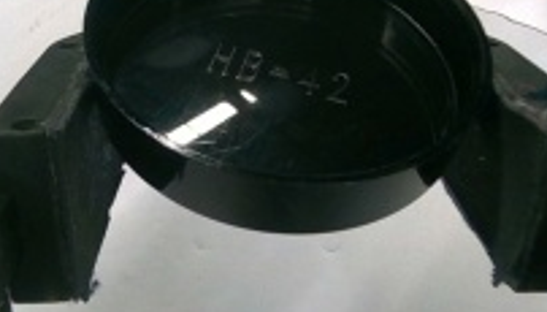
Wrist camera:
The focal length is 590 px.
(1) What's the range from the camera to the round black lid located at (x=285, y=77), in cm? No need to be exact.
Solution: about 8 centimetres
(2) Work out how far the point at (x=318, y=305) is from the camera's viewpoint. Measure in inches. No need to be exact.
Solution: about 6 inches
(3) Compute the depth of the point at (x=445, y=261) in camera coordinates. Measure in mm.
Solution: about 159 millimetres
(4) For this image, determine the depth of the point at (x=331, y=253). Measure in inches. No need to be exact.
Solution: about 6 inches
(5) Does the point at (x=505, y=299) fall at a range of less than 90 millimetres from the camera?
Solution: nope
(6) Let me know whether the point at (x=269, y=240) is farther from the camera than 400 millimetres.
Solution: nope
